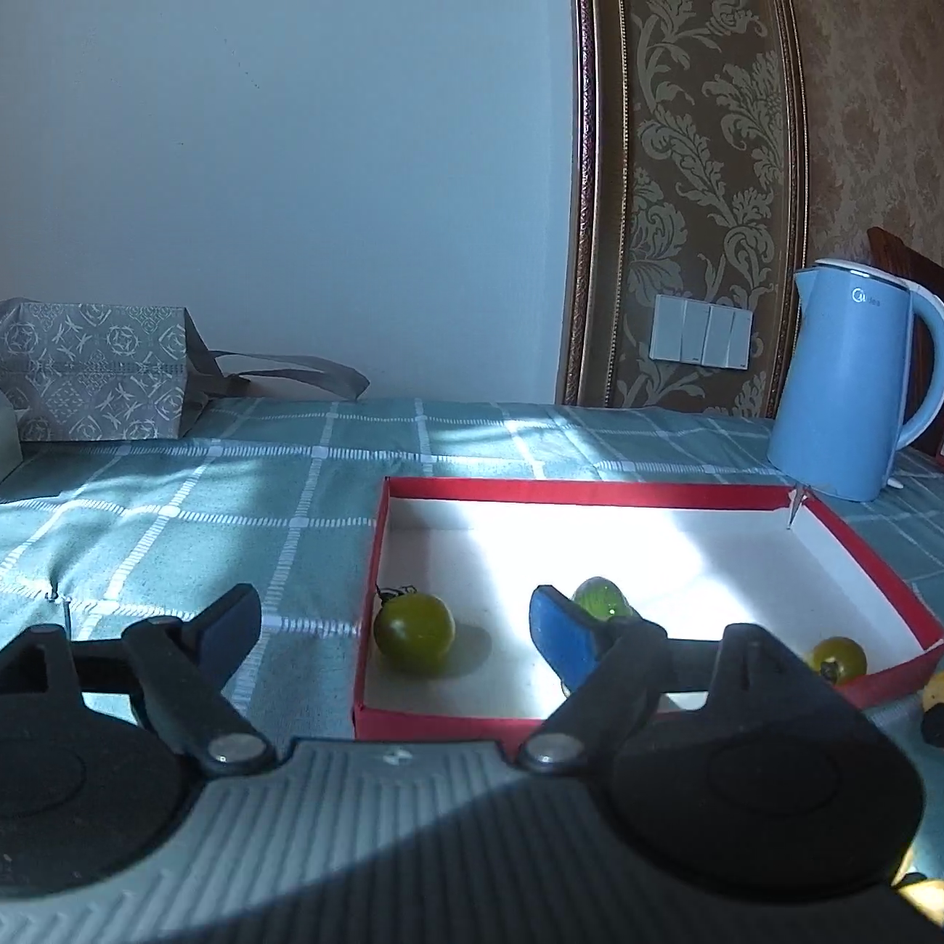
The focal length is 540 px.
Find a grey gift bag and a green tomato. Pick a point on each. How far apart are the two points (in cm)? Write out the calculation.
Grey gift bag: at (88, 372), depth ≈ 43.7 cm
Green tomato: at (414, 624), depth ≈ 21.3 cm
Gap across the image ≈ 32.6 cm
Depth gap = 43.7 − 21.3 = 22.4 cm
Total distance = √(gap across the image² + depth gap²) = √(32.6² + 22.4²) = 39.6 cm
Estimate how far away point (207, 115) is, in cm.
60.1
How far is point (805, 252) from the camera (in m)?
0.609
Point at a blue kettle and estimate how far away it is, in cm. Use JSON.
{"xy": [839, 434], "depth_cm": 39.9}
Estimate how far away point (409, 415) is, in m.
0.551
